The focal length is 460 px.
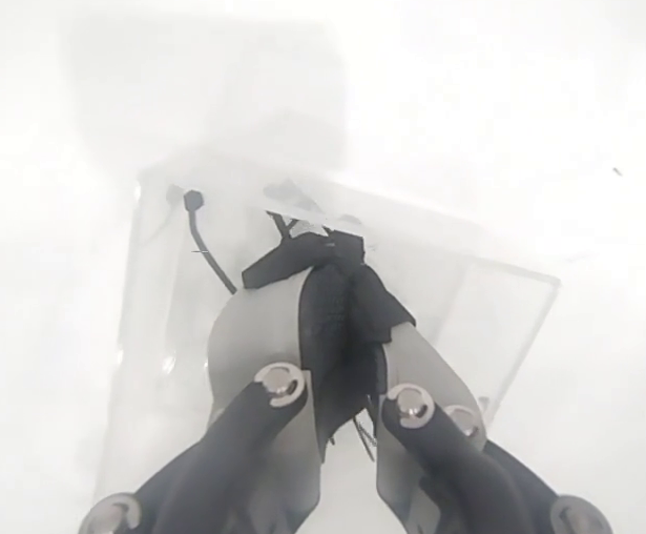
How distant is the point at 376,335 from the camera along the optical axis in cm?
10.8

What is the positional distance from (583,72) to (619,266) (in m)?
0.063

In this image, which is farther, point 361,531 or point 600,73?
point 361,531

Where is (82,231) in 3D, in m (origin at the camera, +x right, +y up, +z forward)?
(-0.067, 0.010, 0.137)

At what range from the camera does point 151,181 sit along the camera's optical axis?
5.22 inches

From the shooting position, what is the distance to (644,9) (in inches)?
4.84

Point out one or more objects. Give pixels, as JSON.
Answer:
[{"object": "clear block", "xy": [485, 320]}, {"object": "zip tie", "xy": [206, 251]}]

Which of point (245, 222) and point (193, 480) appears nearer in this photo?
point (193, 480)

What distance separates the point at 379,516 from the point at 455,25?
0.571 ft

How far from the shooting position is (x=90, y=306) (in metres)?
0.145

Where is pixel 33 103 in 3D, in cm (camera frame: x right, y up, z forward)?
(-7.3, 4.1, 12.5)

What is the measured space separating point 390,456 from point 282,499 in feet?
0.075

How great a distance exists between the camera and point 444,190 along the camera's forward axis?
13.7 cm

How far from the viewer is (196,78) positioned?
0.408 feet

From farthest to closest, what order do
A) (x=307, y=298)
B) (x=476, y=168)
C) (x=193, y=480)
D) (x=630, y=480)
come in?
(x=630, y=480)
(x=476, y=168)
(x=307, y=298)
(x=193, y=480)

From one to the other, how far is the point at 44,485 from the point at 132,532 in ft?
0.388

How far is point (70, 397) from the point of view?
15.5 cm

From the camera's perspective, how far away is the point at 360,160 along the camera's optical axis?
0.133m
